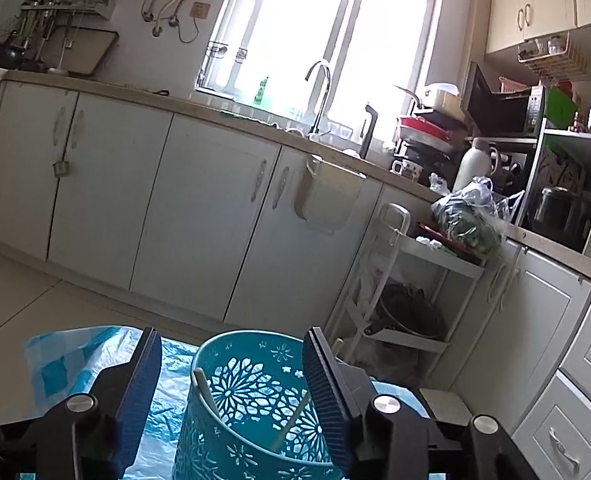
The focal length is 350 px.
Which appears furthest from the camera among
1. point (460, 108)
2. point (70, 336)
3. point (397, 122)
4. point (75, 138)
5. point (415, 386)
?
point (397, 122)

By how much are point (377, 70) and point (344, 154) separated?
86.0cm

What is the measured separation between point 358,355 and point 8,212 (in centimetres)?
138.8

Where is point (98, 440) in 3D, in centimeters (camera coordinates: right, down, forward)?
(-4.2, 4.5, 6.0)

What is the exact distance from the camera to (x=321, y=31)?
1586mm

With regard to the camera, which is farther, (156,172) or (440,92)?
(440,92)

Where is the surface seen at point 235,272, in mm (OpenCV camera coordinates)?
(-204, 111, 1193)

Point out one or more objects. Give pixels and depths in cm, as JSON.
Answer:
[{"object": "teal holder", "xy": [251, 453], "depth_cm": 14.9}]

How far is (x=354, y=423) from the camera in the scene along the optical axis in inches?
3.03

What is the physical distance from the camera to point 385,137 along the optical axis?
1.730 meters

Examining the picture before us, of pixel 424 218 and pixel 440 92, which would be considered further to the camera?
pixel 440 92

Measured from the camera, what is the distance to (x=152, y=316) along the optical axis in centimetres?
120.6

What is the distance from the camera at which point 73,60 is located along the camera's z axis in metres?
1.263

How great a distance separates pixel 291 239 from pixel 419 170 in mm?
620

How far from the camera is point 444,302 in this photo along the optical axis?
3.948ft

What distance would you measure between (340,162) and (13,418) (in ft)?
3.893

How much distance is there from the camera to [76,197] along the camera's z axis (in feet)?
3.477

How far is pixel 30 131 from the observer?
0.967m
